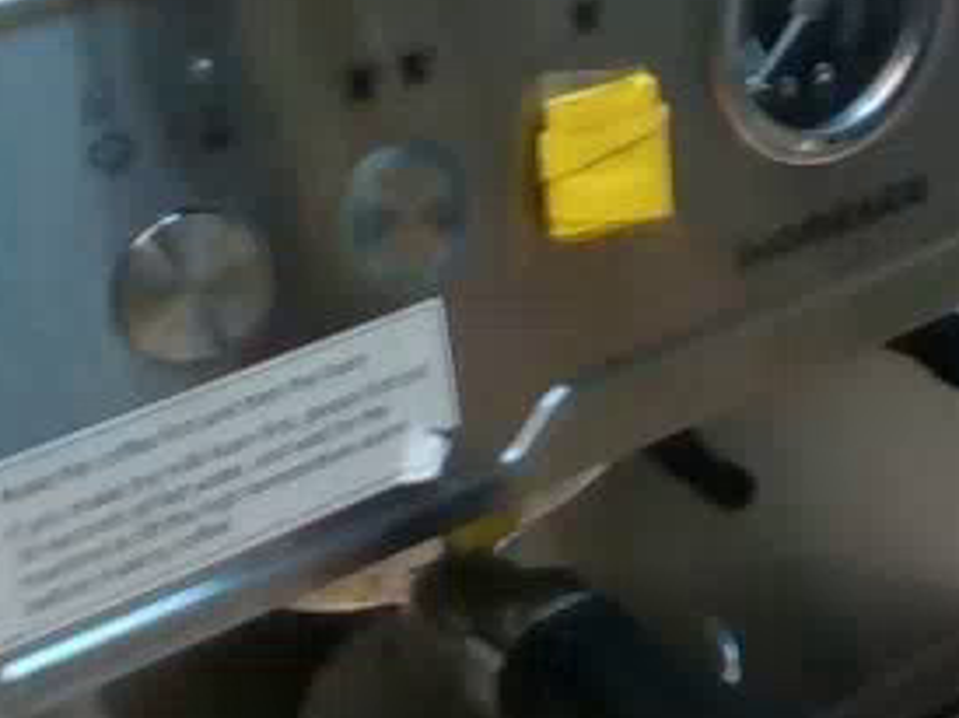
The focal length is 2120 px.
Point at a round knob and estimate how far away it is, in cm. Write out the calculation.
Position in the image: (194, 285)
Opposite edges: (113, 287), (271, 287)
Apparent size = 271 - 113 = 158 px
Physical size ≈ 1.9 cm
Distance from the camera = focal length * physical size / apparent size = 2120 * 1.9 / 158 = 25.5 cm
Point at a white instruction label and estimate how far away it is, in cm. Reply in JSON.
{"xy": [155, 495], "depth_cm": 25.9}
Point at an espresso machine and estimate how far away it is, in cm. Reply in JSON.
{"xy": [264, 85], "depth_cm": 24.9}
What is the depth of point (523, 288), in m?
0.28
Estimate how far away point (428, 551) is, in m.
0.34
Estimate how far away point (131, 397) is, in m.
0.25
